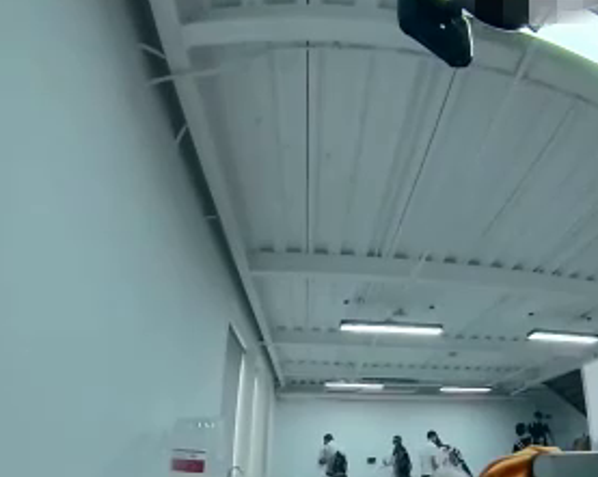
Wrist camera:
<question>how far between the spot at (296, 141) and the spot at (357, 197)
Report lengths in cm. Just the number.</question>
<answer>60.5</answer>
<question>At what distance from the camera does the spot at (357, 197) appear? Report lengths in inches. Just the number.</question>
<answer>93.4</answer>
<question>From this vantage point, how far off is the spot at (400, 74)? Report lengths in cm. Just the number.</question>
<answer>166.0</answer>
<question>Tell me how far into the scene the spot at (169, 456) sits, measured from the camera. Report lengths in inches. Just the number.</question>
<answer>45.5</answer>
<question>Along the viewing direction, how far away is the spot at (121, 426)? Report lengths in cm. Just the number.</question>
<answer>103.7</answer>
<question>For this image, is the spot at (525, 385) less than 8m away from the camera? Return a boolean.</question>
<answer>True</answer>
